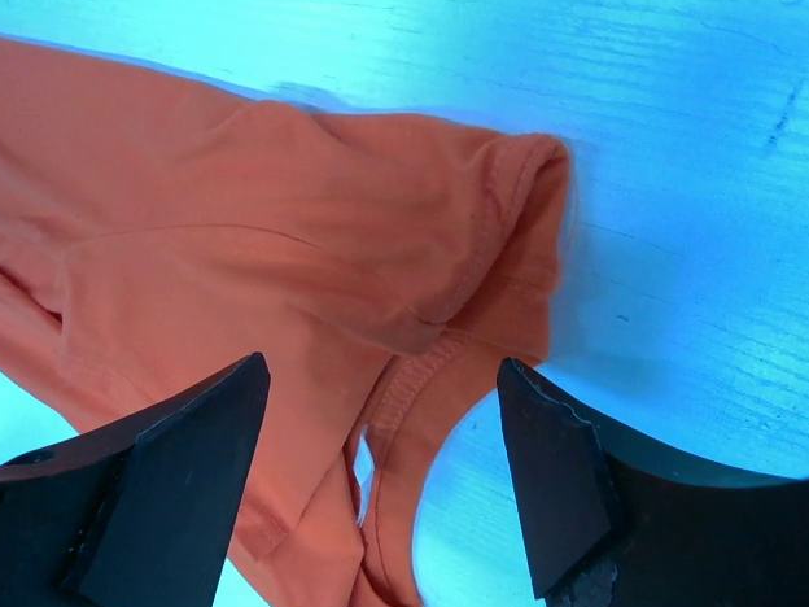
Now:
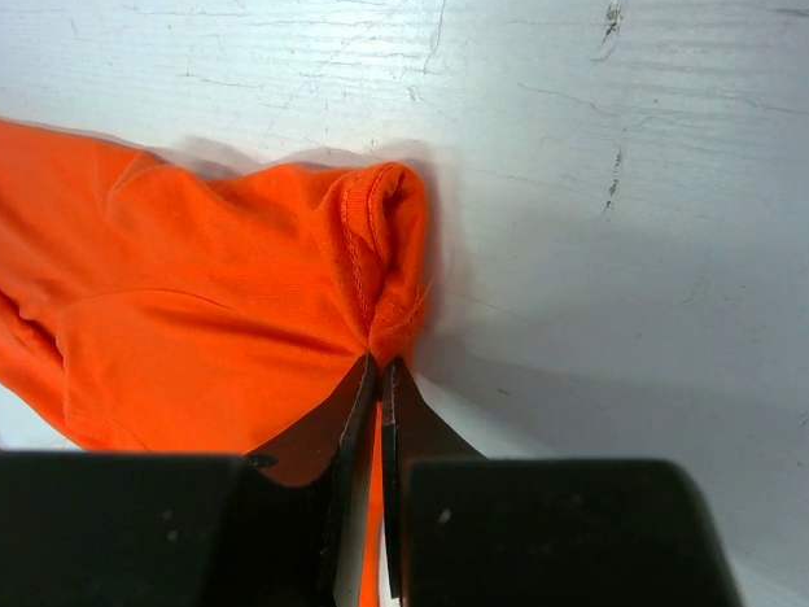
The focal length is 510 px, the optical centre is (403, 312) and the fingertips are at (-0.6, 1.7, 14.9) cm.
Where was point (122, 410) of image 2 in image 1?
[125, 359]
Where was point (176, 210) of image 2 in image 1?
[264, 143]
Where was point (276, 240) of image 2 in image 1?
[399, 188]
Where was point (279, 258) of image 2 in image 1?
[398, 206]
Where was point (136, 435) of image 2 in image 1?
[138, 385]
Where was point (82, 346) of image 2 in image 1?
[87, 289]
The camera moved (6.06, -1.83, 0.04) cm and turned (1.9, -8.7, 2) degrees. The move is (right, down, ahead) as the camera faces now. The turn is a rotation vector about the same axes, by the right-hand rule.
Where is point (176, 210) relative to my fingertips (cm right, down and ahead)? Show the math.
Same point in image 1: (264, 143)
Lens distortion: small
With the camera's turn undone = (264, 143) rotated by (-1.9, 8.7, -2) degrees = (340, 170)
Disparity in x = 340 - 176 = 164 px
Pixels from centre = 340 - 403 = -63 px
Depth = (focal length · move right - pixels from centre · move ahead) / disparity = (510 · 6.06 - (-63) · 0.04) / 164 = (3090.6 - (-2.52)) / 164 = 3093.12 / 164 = 18.9 cm
Right of the camera = (x - centre x) · depth / focal length = (176 - 403) · 18.9 / 510 = -8.4 cm
Down from the camera = (y - centre y) · depth / focal length = (210 - 312) · 18.9 / 510 = -3.8 cm
From the fingertips = (right, down, depth) - fingertips = (-8.4, -3.8, 18.9) - (-0.6, 1.7, 14.9) = (-7.8, -5.5, 4.0) cm
Between the fingers? no
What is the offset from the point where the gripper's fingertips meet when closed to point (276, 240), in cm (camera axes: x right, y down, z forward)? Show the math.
Same point in image 1: (399, 188)
Lens distortion: small
With the camera's turn undone = (399, 188) rotated by (-1.9, 8.7, -2) degrees = (473, 204)
Disparity in x = 473 - 276 = 197 px
Pixels from centre = 473 - 403 = 70 px
Depth = (focal length · move right - pixels from centre · move ahead) / disparity = (510 · 6.06 - 70 · 0.04) / 197 = (3090.6 - 2.8) / 197 = 3087.8 / 197 = 15.7 cm
Right of the camera = (x - centre x) · depth / focal length = (276 - 403) · 15.7 / 510 = -3.9 cm
Down from the camera = (y - centre y) · depth / focal length = (240 - 312) · 15.7 / 510 = -2.2 cm
From the fingertips = (right, down, depth) - fingertips = (-3.9, -2.2, 15.7) - (-0.6, 1.7, 14.9) = (-3.3, -3.9, 0.8) cm
Between the fingers? no
